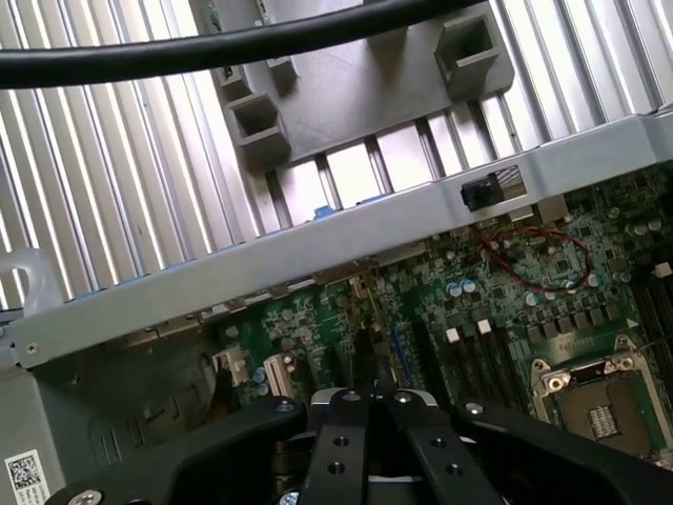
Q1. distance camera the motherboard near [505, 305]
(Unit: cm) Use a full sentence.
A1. Seen from the camera, the motherboard near [505, 305] lies at a depth of 27.6 cm.

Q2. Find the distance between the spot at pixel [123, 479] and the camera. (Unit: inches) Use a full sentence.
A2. The spot at pixel [123, 479] has a depth from the camera of 3.0 in.

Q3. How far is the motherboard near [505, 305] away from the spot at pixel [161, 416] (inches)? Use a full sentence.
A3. The real-world distance between the motherboard near [505, 305] and the spot at pixel [161, 416] is approximately 8.6 in.

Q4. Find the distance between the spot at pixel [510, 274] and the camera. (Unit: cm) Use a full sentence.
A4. From the lens, the spot at pixel [510, 274] is about 27.6 cm away.

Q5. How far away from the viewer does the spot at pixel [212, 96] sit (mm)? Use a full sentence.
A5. From the viewpoint of this photo, the spot at pixel [212, 96] is 319 mm away.

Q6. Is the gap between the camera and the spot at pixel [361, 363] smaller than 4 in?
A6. No

